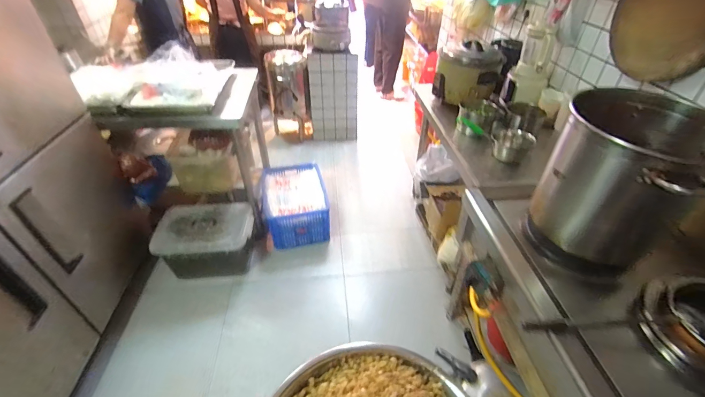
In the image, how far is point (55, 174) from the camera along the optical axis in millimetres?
1256

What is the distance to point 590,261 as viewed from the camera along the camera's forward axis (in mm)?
889

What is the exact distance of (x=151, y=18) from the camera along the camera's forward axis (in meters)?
2.054

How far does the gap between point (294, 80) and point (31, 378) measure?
6.994ft

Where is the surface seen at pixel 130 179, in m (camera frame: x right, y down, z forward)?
(-1.065, -0.090, 1.656)

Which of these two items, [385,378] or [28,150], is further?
[28,150]

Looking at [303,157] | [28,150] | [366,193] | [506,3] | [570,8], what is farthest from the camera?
[303,157]

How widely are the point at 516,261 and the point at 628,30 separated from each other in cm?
86.4

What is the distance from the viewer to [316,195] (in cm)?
195.5

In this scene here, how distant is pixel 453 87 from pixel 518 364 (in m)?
1.204

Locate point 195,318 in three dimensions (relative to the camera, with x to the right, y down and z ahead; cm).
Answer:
(-80.0, 61.3, 172.9)

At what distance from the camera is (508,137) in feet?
4.171

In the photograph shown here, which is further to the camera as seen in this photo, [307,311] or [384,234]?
[384,234]

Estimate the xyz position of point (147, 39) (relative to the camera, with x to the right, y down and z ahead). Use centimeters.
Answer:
(-125.0, -97.4, 211.1)

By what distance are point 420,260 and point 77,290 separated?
154.4cm

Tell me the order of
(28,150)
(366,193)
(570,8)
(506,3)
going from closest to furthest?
(28,150)
(570,8)
(506,3)
(366,193)

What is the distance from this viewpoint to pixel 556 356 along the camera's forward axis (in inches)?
29.40

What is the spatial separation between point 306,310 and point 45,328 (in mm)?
950

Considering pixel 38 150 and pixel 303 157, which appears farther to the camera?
pixel 303 157

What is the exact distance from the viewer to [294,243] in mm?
1907

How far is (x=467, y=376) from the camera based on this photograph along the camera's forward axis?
115.5 cm

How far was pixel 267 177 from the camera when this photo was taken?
2.095 meters

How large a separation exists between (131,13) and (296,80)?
1.026 meters
